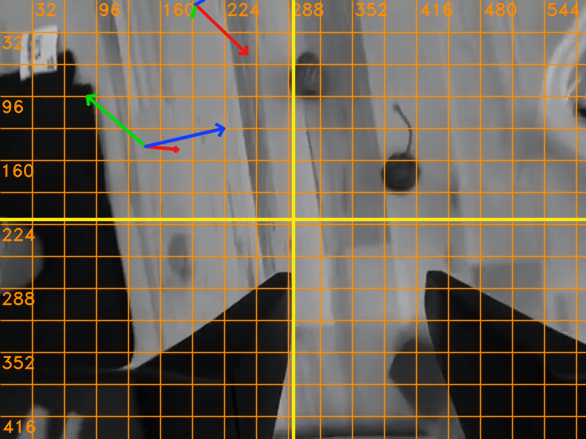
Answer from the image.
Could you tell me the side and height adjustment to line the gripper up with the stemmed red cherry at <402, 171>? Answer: 33 mm to the right, 2 mm up
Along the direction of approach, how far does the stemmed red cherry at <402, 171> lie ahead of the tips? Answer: approx. 127 mm
